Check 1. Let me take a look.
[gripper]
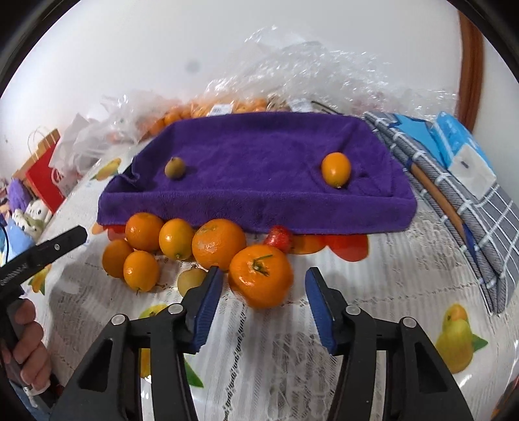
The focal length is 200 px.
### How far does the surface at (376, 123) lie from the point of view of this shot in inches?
~9.1 inches.

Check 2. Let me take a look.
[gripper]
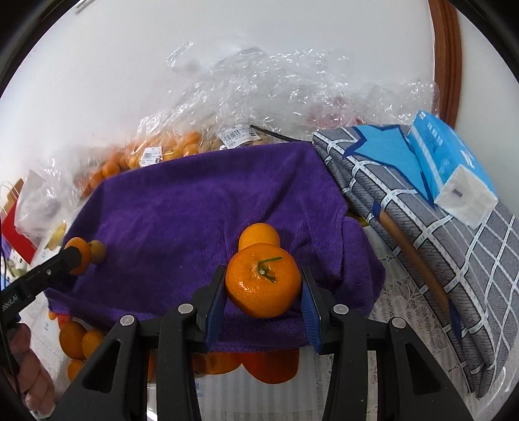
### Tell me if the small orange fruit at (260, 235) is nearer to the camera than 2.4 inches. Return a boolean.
False

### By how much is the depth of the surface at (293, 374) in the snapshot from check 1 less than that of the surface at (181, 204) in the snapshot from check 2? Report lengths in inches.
5.1 inches.

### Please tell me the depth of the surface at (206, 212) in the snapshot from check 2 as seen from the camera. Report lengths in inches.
~8.1 inches.

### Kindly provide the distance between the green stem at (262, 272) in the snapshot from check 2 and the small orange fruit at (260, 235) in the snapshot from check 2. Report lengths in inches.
~1.8 inches.

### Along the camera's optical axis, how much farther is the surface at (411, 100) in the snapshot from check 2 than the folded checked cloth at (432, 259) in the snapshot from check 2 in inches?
~6.7 inches.

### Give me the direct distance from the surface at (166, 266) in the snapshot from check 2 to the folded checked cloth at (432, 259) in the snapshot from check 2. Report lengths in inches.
~8.6 inches.

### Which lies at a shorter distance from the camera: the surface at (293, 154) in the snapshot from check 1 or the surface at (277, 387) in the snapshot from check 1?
The surface at (277, 387) in the snapshot from check 1.

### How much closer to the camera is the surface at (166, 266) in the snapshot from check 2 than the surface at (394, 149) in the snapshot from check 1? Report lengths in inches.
1.9 inches.

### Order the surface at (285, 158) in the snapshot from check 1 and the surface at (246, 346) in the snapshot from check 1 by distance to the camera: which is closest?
The surface at (246, 346) in the snapshot from check 1.

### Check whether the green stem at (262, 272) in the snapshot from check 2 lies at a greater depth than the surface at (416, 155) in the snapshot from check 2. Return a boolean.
False

